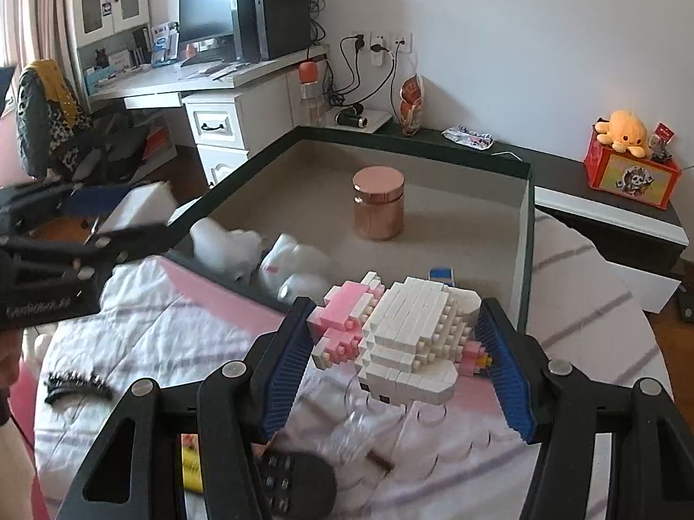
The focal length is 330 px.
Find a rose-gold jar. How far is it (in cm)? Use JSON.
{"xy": [378, 186], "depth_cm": 27.6}
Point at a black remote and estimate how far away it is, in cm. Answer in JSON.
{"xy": [300, 487], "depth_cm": 12.9}
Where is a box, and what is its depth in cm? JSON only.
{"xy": [644, 181], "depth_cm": 85.9}
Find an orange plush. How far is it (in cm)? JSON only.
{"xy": [623, 132], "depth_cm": 82.7}
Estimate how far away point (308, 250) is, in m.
0.223
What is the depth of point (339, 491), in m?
0.137
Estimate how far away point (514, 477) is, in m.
0.138
